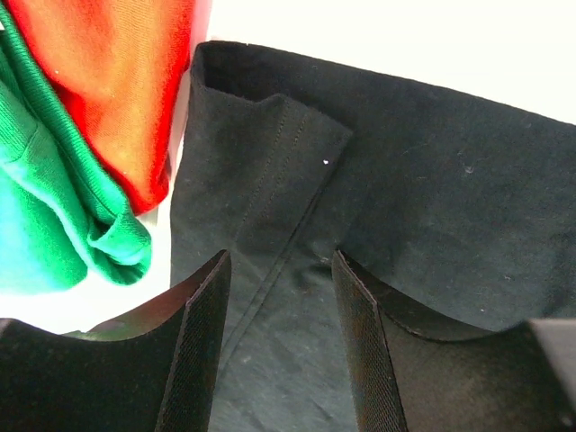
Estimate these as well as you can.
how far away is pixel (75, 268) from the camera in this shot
0.150m
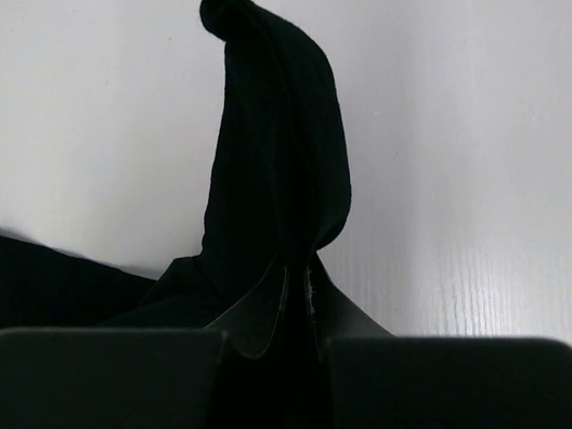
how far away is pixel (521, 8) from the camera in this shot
0.233m
